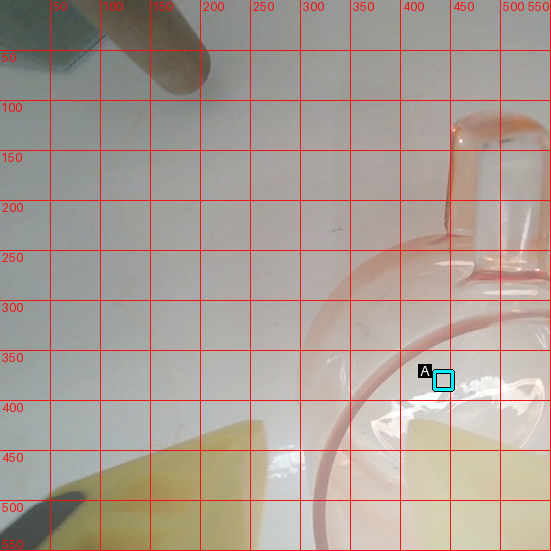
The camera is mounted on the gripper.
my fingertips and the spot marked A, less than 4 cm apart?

nope

